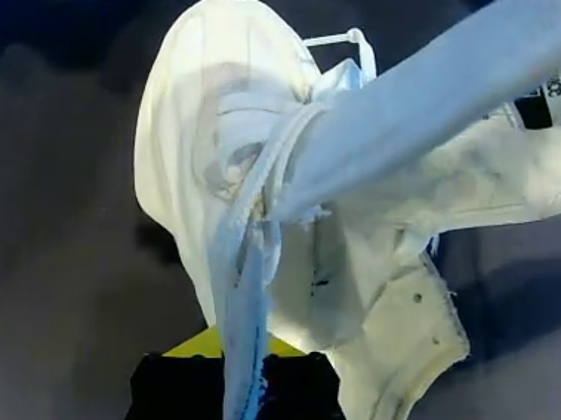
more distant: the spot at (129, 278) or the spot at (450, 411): spot at (450, 411)
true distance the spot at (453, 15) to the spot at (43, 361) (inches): 19.8
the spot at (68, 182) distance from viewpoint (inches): 7.9
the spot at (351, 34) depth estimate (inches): 8.0
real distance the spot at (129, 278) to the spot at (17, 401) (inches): 10.1
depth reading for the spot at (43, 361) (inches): 8.4
